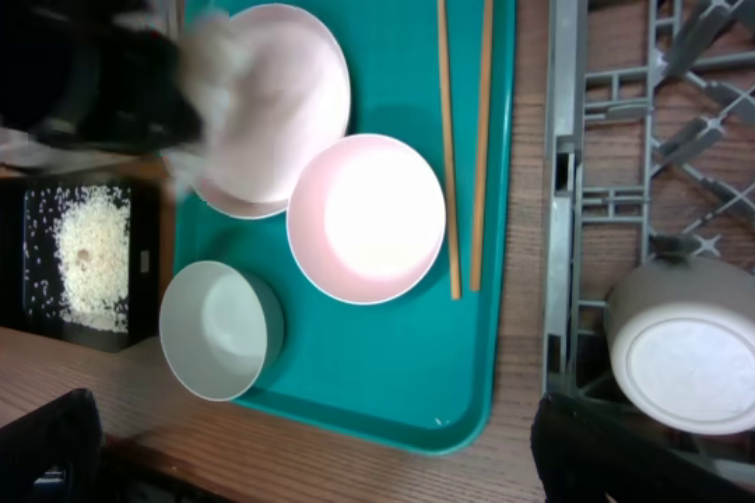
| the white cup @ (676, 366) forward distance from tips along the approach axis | 7.8 cm |
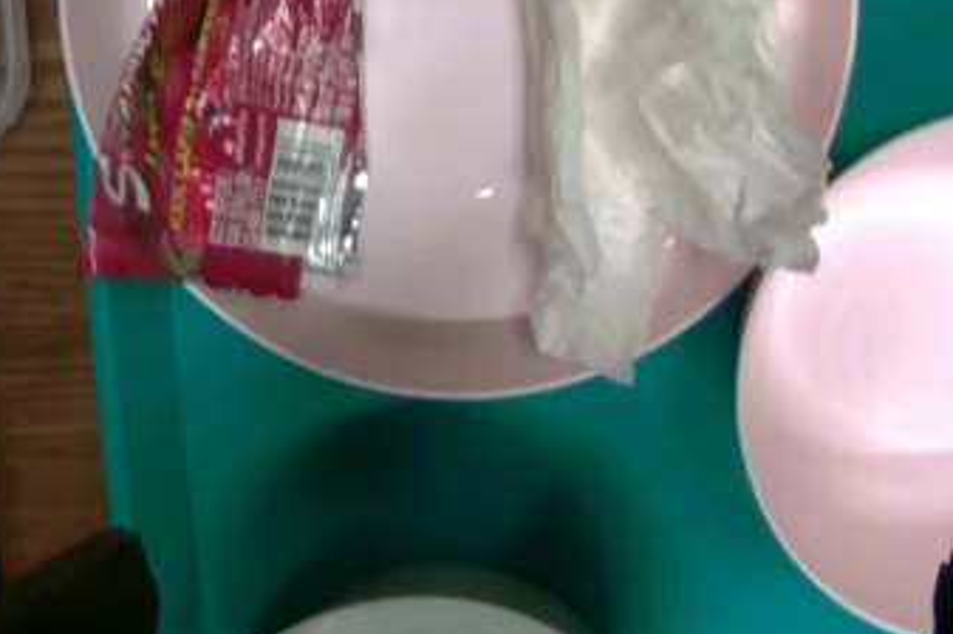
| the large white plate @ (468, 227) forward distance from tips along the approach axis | 14.4 cm |
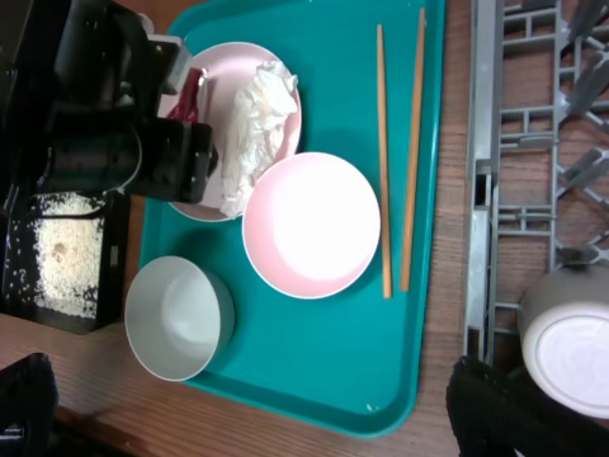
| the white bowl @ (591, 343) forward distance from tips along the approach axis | 8.3 cm |
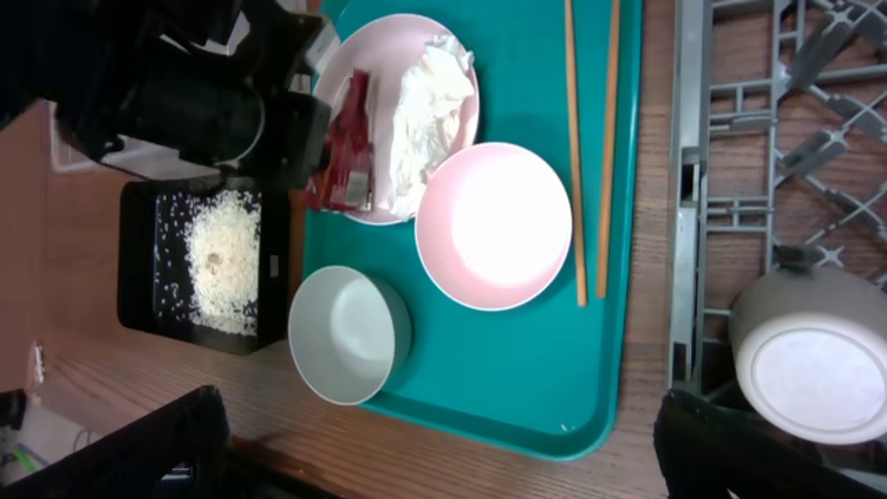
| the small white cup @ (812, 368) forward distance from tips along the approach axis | 7.6 cm |
